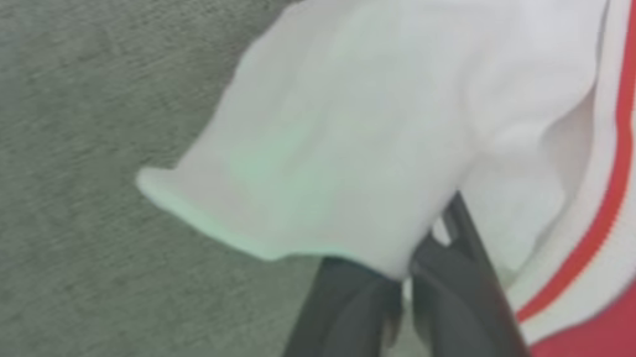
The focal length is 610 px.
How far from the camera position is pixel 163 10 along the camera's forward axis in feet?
0.464

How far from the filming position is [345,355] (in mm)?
67

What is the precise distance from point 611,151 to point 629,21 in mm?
31

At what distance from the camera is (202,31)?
14.2cm

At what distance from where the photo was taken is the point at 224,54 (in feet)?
0.470

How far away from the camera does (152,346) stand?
158mm

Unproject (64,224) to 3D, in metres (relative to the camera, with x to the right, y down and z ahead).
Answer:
(-0.057, 0.010, 0.151)

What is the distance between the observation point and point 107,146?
14.7cm

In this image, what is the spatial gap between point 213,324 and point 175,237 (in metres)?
0.023

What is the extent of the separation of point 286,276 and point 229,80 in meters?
0.049

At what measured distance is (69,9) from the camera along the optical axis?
0.466 ft

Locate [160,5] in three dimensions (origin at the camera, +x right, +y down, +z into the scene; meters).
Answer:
(-0.036, -0.040, 0.141)

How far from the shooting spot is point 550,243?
0.457 ft

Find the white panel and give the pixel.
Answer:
(417,82)

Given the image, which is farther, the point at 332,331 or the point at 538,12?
the point at 538,12

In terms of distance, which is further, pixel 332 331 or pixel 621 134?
pixel 621 134

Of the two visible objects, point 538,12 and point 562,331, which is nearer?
point 538,12

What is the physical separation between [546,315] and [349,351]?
3.66 inches
